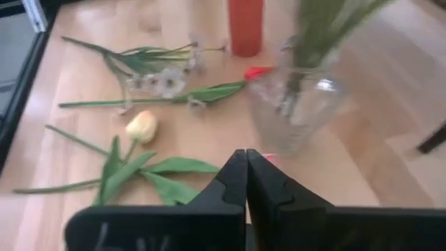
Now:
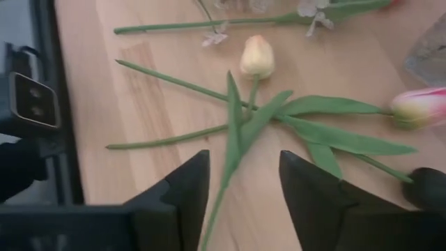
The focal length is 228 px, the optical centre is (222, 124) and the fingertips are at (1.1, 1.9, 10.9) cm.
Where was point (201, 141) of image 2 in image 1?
[87, 190]
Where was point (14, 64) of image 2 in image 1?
out of view
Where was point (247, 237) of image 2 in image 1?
out of view
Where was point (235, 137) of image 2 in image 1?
[100, 186]
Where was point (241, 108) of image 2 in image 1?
[117, 164]
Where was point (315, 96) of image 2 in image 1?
[178, 157]
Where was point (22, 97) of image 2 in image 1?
out of view
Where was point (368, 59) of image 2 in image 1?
[234, 130]
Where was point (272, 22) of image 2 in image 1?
[169, 102]
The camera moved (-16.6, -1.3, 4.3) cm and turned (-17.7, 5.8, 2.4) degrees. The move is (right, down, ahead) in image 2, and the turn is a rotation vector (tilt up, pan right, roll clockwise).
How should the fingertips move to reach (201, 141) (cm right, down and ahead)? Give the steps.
In image 1: (87, 190)
Lens distortion: small
Without the rotation = (87, 190) rotated by (17.7, -5.8, -2.4) degrees = (62, 126)
Shift in x = 62 - 201 = -139 px
Pixels from centre = 62 - 222 = -160 px
Depth = (focal length * move right - pixels from centre * move ahead) / shift = (228 * (-16.6) - (-160) * 4.3) / (-139) = (-3784.8 - (-688)) / (-139) = -3096.8 / (-139) = 22.3 cm
Right of the camera = (x - centre x) * depth / focal length = (201 - 222) * 22.3 / 228 = -2.1 cm
Down from the camera = (y - centre y) * depth / focal length = (141 - 124) * 22.3 / 228 = 1.7 cm
Offset = (right, down, depth) - fingertips = (-2.1, 1.7, 22.3) - (1.1, 1.9, 10.9) = (-3.2, -0.2, 11.4) cm
Is that point where the fingertips would close? no
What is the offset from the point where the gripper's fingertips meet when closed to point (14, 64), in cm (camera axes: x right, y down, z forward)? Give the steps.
In image 1: out of view, so can't triangulate
Estimated depth: about 19.9 cm
Right of the camera: about -18.3 cm
Down from the camera: about -5.3 cm
Offset = (right, down, depth) - fingertips = (-18.3, -5.3, 19.9) - (1.1, 1.9, 10.9) = (-19.4, -7.2, 9.0) cm
Is that point where the fingertips would close? no
